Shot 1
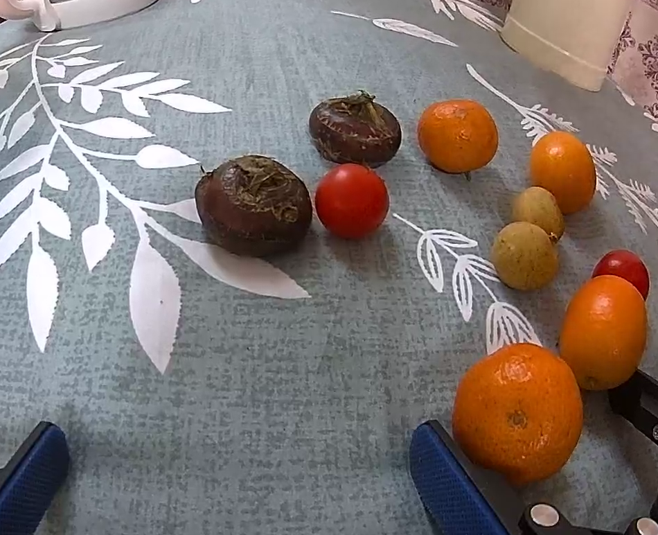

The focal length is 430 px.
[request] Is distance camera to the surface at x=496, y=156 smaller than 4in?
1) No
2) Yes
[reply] 1
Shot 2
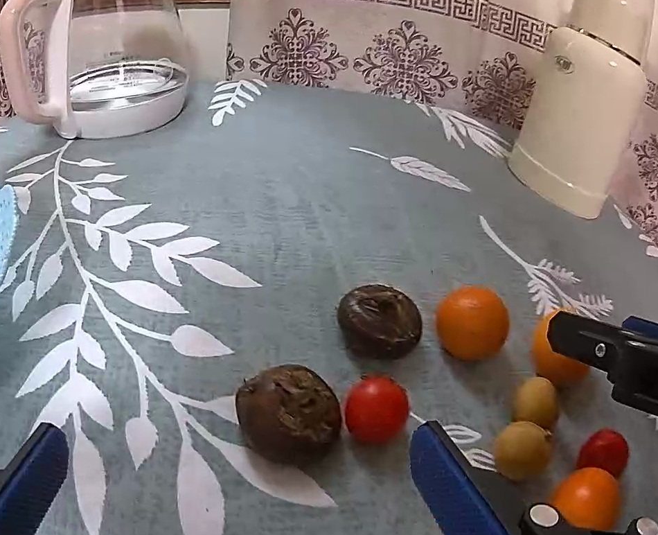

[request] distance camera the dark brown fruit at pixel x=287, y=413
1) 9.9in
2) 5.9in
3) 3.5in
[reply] 2
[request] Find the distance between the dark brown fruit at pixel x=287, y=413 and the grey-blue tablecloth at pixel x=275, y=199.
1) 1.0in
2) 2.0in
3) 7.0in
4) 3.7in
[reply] 3
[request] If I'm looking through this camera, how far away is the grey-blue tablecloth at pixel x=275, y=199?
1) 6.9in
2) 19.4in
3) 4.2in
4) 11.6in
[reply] 4
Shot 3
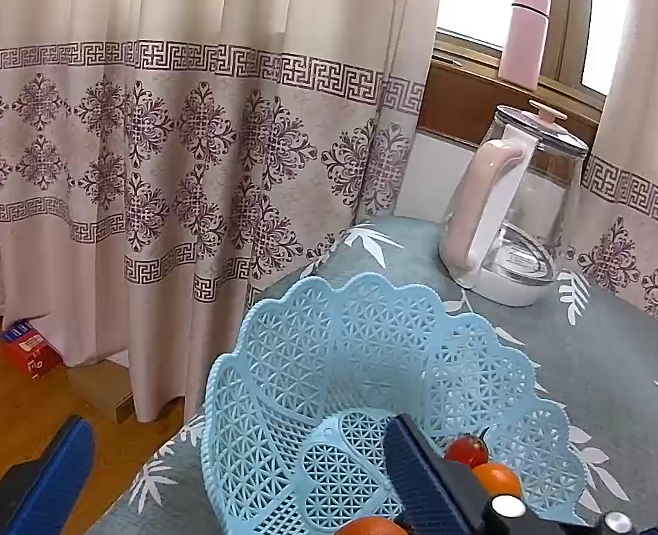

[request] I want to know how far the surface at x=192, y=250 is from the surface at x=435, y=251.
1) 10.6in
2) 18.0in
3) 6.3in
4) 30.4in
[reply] 2
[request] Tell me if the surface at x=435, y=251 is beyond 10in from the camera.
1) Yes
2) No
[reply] 1
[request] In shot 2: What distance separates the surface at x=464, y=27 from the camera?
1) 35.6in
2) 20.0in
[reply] 2
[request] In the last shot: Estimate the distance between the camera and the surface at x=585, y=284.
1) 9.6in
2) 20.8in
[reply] 2
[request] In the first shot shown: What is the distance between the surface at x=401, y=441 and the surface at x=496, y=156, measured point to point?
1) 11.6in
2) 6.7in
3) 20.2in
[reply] 2
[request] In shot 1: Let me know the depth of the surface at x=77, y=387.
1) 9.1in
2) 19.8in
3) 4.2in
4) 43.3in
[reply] 3
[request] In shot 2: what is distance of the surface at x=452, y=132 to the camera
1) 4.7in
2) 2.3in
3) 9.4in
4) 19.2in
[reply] 4
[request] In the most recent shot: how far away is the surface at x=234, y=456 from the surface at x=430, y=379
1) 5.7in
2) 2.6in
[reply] 1
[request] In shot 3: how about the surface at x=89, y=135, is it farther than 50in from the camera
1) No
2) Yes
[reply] 1
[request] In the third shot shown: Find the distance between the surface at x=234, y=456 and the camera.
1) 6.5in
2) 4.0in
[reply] 1
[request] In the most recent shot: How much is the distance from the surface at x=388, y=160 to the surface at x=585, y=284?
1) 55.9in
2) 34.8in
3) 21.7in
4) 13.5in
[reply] 4
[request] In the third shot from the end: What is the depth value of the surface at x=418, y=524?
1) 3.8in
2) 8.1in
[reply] 1
